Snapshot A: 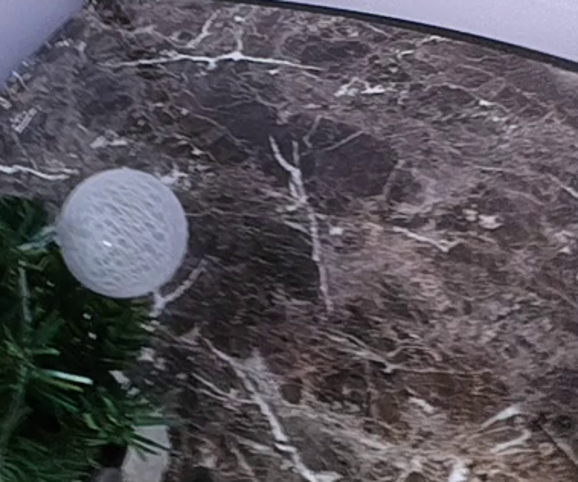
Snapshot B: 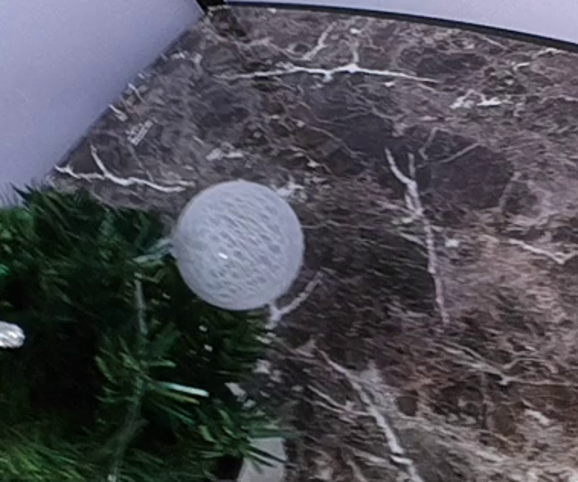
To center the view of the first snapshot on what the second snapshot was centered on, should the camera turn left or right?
left

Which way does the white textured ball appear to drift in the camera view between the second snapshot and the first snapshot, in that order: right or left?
left

